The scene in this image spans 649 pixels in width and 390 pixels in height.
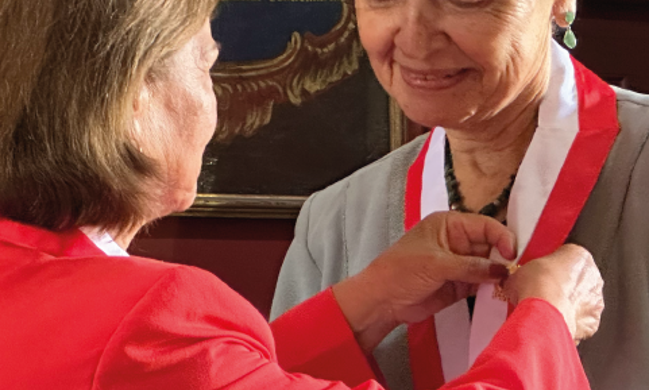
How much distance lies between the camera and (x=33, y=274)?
3.61ft

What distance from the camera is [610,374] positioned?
1.49 meters

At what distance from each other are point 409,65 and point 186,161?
44cm

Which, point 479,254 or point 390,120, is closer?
point 479,254

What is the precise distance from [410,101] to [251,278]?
1.34m

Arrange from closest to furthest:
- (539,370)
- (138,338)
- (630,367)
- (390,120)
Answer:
1. (138,338)
2. (539,370)
3. (630,367)
4. (390,120)

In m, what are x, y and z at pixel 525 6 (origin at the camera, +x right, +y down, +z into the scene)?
(0.23, -0.22, 1.57)

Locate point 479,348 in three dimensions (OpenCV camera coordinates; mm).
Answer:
(182, 180, 1579)

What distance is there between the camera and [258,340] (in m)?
1.12

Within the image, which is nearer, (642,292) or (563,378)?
(563,378)

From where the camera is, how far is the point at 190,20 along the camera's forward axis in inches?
47.3

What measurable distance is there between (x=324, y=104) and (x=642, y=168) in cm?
148

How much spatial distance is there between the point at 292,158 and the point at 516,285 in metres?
1.57

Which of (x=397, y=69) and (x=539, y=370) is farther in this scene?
(x=397, y=69)

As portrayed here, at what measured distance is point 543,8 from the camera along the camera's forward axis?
1.61 meters

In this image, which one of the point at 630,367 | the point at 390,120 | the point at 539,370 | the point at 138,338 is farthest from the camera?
the point at 390,120

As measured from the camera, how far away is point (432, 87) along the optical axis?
1.61 metres

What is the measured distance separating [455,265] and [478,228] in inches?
2.0

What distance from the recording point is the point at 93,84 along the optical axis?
1.13 meters

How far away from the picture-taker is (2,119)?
113cm

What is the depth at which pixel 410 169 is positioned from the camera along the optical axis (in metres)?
1.80

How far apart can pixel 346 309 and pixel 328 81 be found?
139 centimetres

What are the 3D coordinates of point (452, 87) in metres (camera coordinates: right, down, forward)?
(0.15, -0.13, 1.60)
